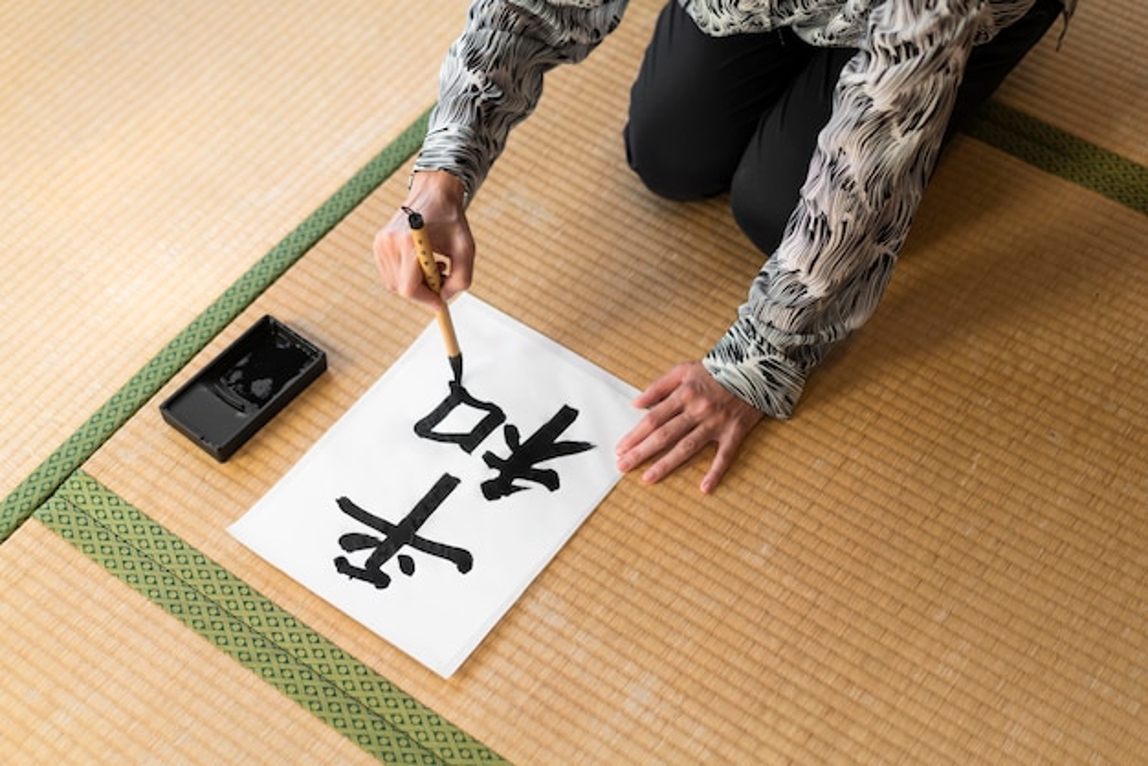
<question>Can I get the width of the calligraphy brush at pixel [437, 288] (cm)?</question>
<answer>1.1cm</answer>
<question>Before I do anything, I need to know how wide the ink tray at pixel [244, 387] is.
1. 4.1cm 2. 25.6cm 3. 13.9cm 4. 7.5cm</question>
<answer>4</answer>
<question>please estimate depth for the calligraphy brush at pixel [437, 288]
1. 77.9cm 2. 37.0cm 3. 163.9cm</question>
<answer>3</answer>
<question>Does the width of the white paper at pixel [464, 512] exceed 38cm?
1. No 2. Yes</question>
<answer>1</answer>
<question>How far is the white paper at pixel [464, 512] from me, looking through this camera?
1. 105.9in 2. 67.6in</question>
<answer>2</answer>
